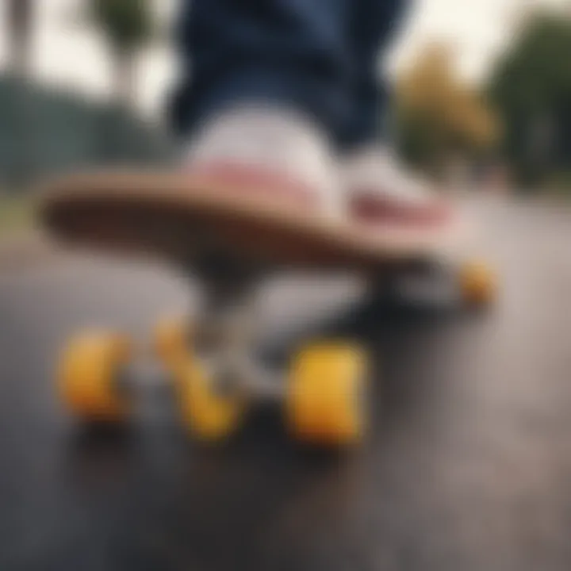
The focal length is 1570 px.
[request] Find out if the skateboard is farther than 260 centimeters from the camera
(A) No
(B) Yes
[reply] A
[request] Depth reading at the yellow wheel located at x=327, y=395?
(A) 169 centimeters
(B) 115 centimeters
[reply] B
[request] Quick check: how far is the point at x=344, y=238 from the skateboard truck located at x=223, y=369?
(A) 26 centimeters
(B) 14 centimeters
[reply] B
[request] i need the depth for the white sneaker located at x=268, y=159
(A) 197 centimeters
(B) 44 centimeters
(C) 73 centimeters
(D) 120 centimeters
[reply] D
[request] Distance of the skateboard truck located at x=223, y=369 from the lens?
(A) 62 centimeters
(B) 120 centimeters
(C) 32 centimeters
(D) 17 centimeters
[reply] B
[request] Find the distance between the point at x=189, y=346 and the camera.
(A) 251 centimeters
(B) 123 centimeters
[reply] B
[request] depth from camera for the point at x=100, y=394
(A) 175 centimeters
(B) 86 centimeters
(C) 122 centimeters
[reply] C
[request] how far is the skateboard located at x=230, y=300 from the point at x=100, y=394 in real life
(A) 4 centimeters
(B) 22 centimeters
(C) 7 centimeters
(D) 13 centimeters
[reply] D
